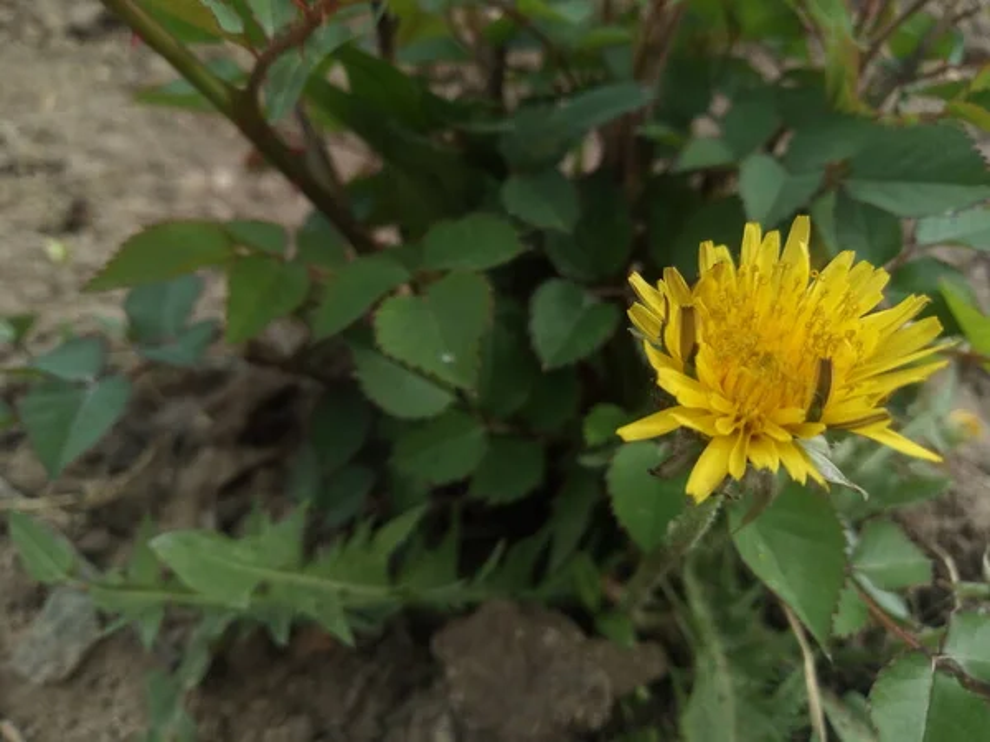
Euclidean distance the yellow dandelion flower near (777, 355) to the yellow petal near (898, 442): 0.019 metres
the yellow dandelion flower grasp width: 0.036 metres
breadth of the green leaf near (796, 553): 0.014 metres
